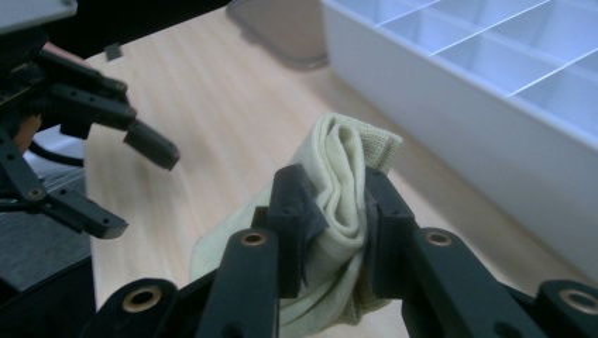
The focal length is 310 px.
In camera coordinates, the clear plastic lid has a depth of 15in.
